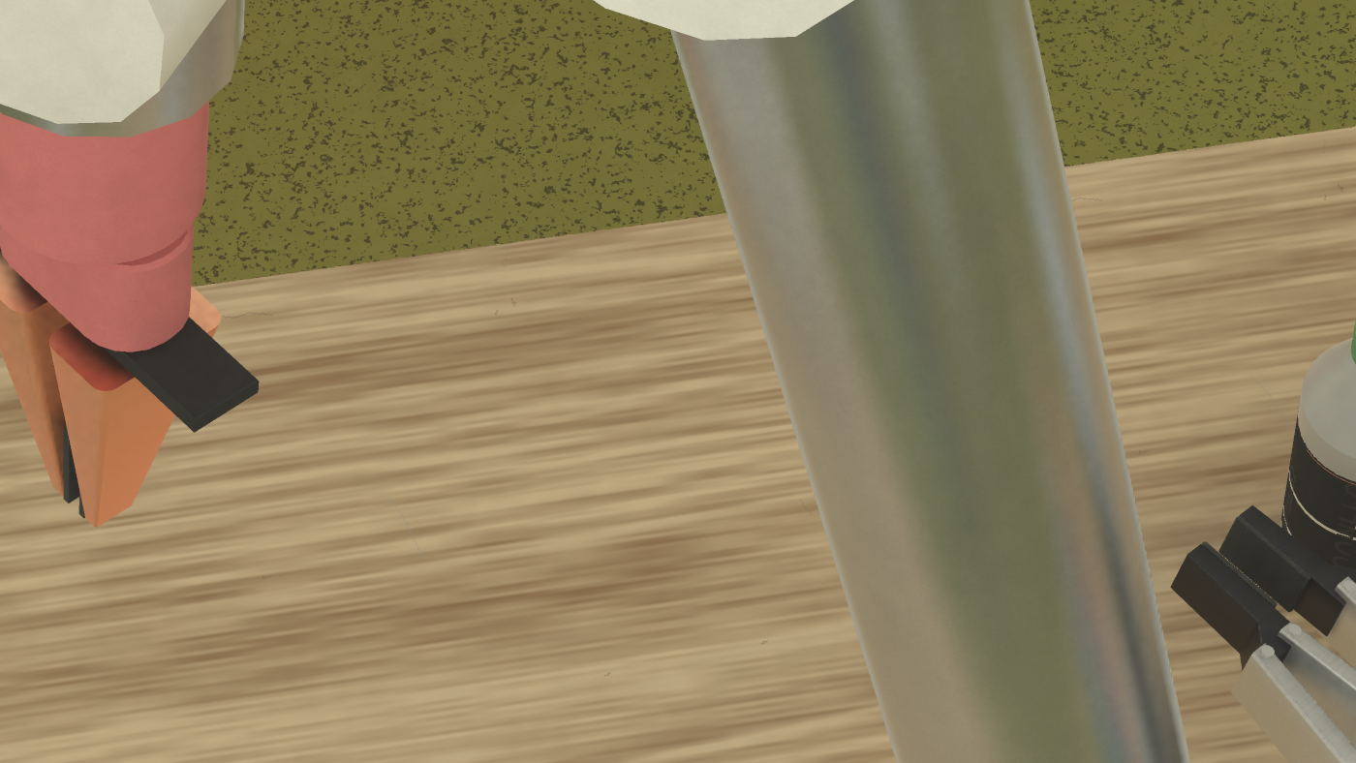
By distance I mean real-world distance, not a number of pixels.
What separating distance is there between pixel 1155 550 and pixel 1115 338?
4.17 inches

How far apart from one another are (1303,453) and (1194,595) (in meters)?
0.14

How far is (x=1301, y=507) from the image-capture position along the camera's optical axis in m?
1.37

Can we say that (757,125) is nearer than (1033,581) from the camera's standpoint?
Yes

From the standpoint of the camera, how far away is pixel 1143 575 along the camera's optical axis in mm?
911

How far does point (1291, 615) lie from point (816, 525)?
187 millimetres

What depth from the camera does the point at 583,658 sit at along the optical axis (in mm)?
1397

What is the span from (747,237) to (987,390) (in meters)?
0.07

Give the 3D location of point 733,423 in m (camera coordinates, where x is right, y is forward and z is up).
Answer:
(0.022, 1.463, -0.017)

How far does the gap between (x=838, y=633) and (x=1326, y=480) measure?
0.640 ft

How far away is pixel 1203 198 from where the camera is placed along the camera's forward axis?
1.53 m

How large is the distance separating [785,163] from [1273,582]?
0.52 metres

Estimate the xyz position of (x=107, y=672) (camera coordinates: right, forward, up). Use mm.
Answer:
(-219, 1401, -112)

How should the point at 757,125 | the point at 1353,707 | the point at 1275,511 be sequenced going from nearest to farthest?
the point at 757,125 → the point at 1353,707 → the point at 1275,511

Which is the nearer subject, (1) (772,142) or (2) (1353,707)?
(1) (772,142)

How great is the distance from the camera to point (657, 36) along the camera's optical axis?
252.5cm

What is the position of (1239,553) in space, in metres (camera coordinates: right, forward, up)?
(0.191, 1.245, -0.059)

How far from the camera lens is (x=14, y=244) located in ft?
3.33

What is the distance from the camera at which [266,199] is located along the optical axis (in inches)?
96.30

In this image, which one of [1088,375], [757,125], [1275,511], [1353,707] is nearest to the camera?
[757,125]

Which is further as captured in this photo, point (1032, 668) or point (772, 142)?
point (1032, 668)

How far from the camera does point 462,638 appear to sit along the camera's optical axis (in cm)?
140.5

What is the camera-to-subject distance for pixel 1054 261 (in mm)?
815
